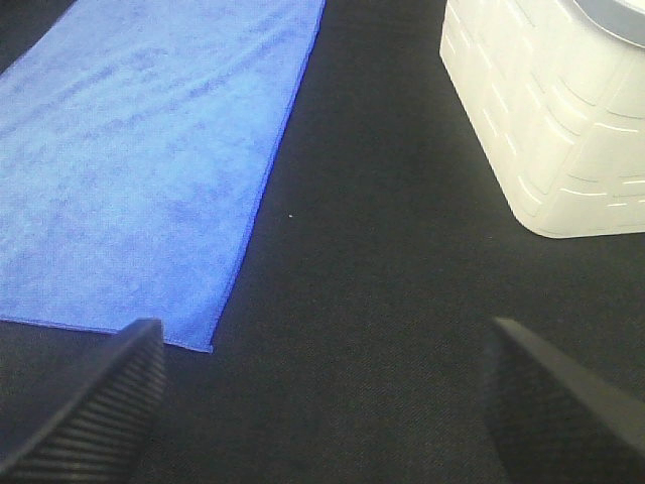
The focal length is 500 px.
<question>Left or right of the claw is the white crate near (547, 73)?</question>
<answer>Right!</answer>
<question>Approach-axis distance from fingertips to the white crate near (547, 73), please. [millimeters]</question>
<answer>281 mm from the fingertips.</answer>
